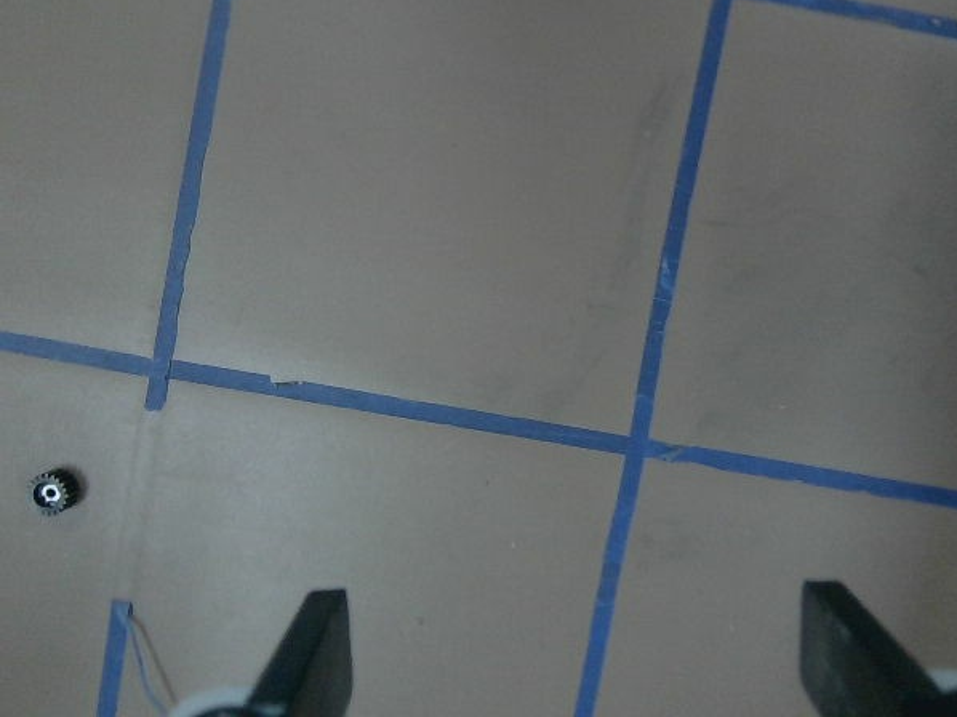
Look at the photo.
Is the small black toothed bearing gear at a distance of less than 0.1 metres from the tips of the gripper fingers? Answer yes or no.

no

